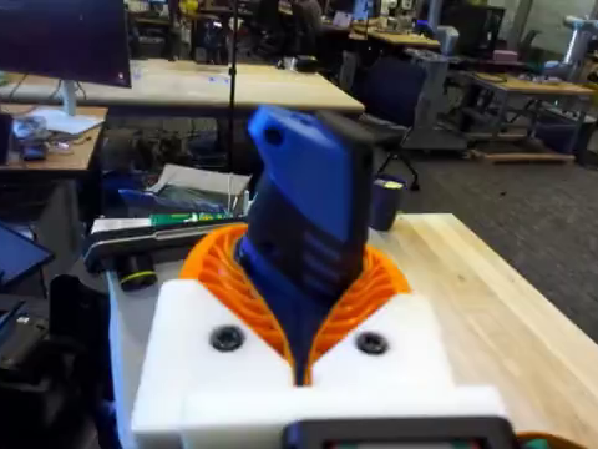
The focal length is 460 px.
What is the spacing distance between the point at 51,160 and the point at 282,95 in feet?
4.143

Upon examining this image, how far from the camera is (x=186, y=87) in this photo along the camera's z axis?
224.0 centimetres

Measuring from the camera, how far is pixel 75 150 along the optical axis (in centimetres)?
142.9

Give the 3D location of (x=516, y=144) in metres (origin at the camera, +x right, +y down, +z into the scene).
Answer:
(2.290, -0.850, 4.819)

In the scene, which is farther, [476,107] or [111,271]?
[476,107]

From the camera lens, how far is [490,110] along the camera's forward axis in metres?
5.024

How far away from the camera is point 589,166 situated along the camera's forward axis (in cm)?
457.5

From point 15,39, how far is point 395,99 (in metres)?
2.629

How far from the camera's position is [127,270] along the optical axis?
258 mm

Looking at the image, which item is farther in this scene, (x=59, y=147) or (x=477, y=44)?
(x=477, y=44)

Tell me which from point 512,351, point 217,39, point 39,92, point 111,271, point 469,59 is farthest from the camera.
point 469,59

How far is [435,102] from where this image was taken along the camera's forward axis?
435.5cm

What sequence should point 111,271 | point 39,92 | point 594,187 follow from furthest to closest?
point 594,187
point 39,92
point 111,271

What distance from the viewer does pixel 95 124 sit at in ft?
5.431

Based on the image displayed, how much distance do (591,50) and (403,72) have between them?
8.488 ft

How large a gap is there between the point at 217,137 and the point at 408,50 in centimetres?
230.9

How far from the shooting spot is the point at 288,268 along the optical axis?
172 millimetres

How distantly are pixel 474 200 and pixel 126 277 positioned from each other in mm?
3591

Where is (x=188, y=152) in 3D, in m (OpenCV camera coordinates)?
(-0.720, -0.469, 2.958)

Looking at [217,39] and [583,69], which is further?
[583,69]

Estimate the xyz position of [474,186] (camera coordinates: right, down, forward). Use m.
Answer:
(1.444, -0.315, 3.778)

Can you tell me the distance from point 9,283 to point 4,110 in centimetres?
136.7

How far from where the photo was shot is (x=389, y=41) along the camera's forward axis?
4.487 m
